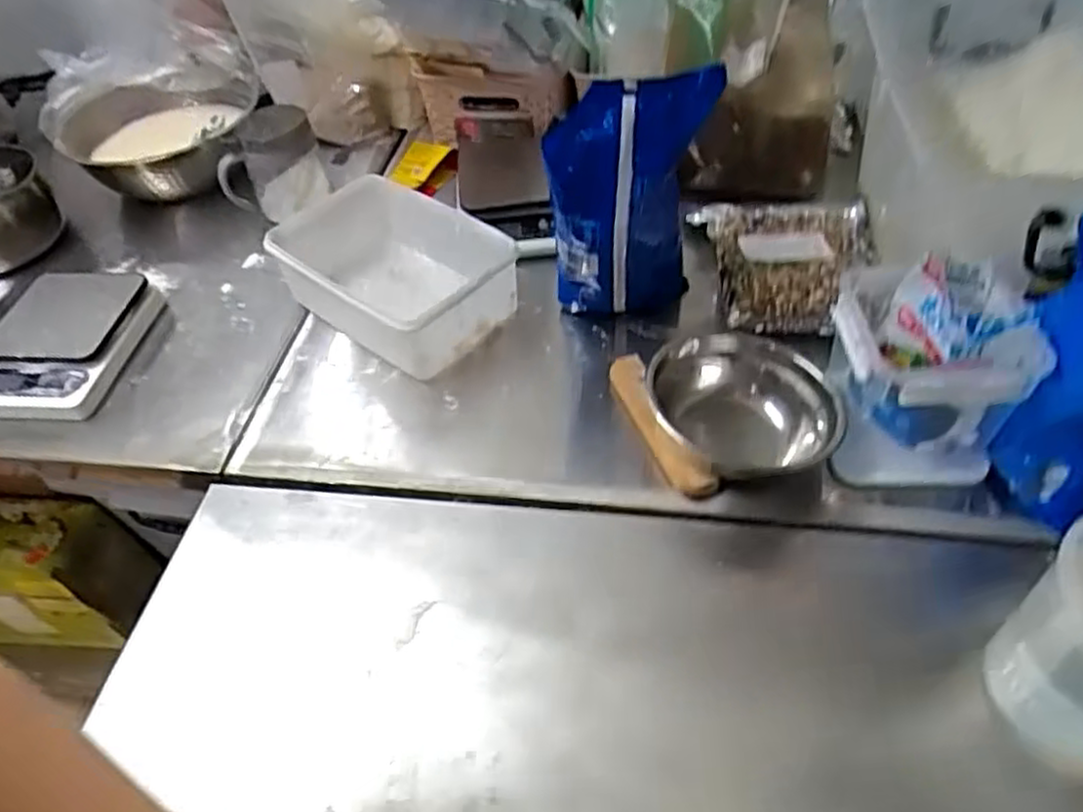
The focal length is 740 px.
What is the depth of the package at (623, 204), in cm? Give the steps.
Edge pixels: (634, 81), (634, 313)
Physical size ≈ 19.8 cm
Size in the image = 313 - 81 = 232 px
Depth = focal length * physical size / size in the image = 740 * 19.8 / 232 = 63.2 cm
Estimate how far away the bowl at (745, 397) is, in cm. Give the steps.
Edge pixels: (650, 405), (843, 405)
Physical size ≈ 15.2 cm
Size in the image = 843 - 650 = 193 px
Depth = focal length * physical size / size in the image = 740 * 15.2 / 193 = 58.3 cm
